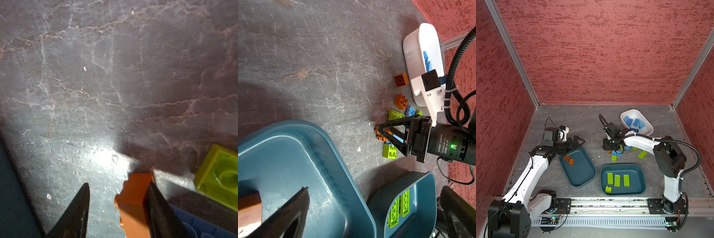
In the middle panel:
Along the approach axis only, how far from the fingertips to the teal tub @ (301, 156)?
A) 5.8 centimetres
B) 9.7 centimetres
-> B
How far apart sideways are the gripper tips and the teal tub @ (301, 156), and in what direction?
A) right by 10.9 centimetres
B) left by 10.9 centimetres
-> B
